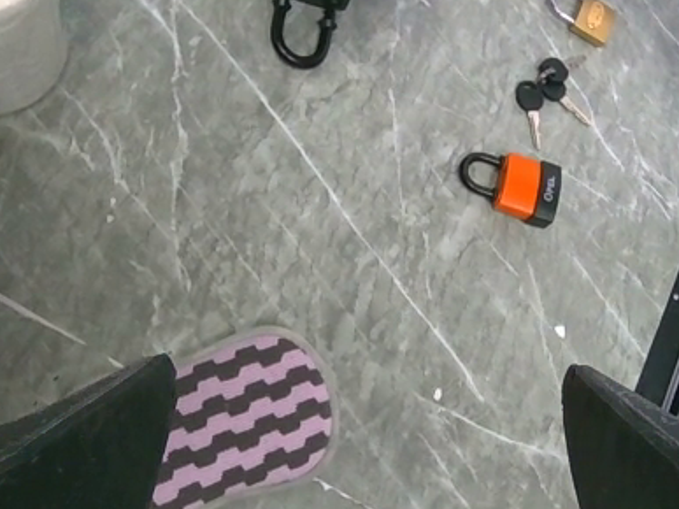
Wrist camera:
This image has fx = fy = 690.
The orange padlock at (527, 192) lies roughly 14.0in from the fingertips.
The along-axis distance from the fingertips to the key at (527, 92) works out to 14.7in.
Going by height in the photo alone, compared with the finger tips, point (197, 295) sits higher.
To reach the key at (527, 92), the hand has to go right.
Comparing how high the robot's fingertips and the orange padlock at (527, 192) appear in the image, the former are lower.
